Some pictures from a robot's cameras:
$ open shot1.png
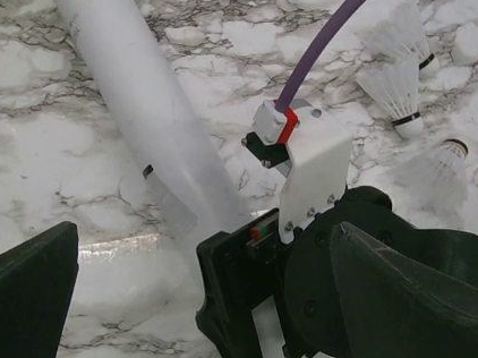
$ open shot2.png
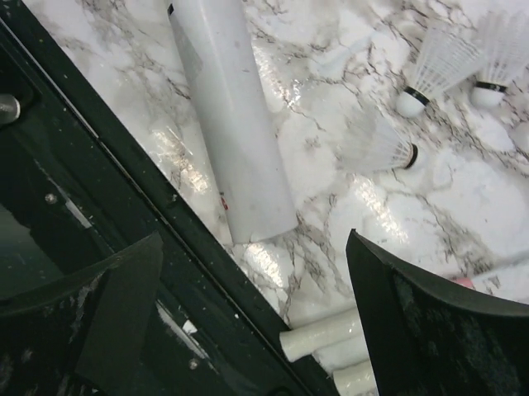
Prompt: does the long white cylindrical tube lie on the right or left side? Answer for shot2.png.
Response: Right.

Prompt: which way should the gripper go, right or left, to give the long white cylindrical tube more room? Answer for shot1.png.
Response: Right.

